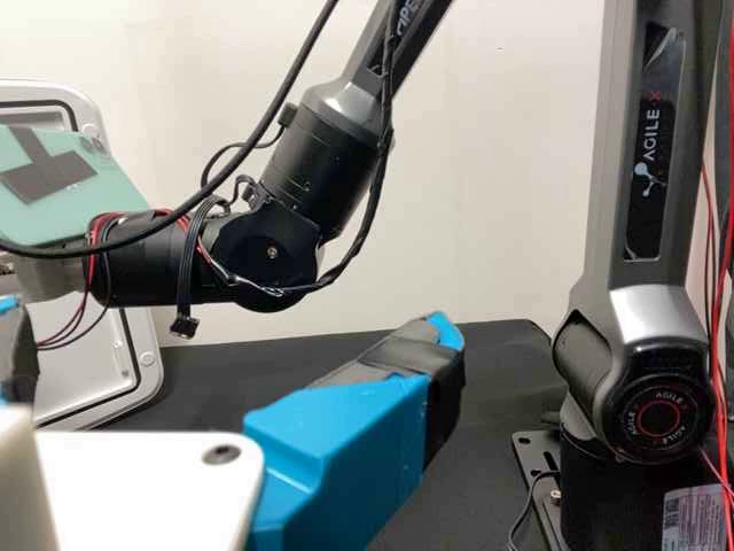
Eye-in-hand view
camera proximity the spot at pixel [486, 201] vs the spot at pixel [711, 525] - The spot at pixel [711, 525]
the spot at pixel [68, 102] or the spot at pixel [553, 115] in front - The spot at pixel [68, 102]
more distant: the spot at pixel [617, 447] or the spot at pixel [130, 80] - The spot at pixel [130, 80]
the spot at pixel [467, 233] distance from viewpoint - 71.4 centimeters
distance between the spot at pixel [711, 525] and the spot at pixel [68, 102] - 64.2 centimeters
